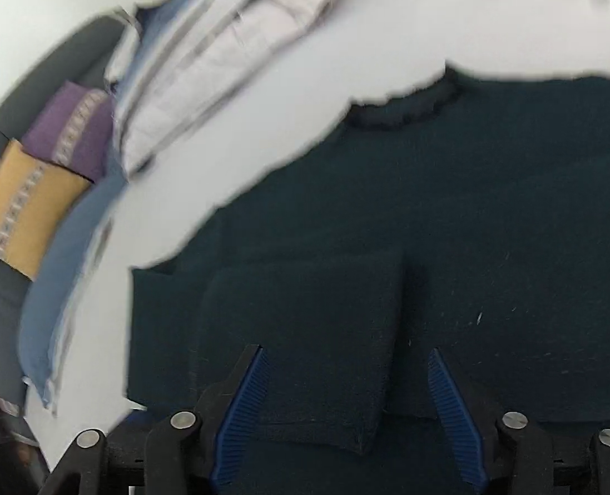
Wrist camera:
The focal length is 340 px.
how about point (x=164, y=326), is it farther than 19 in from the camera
No
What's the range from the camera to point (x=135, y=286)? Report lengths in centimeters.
36.2
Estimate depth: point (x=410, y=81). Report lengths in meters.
0.270
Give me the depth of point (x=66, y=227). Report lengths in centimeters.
93.3
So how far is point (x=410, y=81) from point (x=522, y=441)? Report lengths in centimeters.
28.9
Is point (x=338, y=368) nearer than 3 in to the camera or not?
No
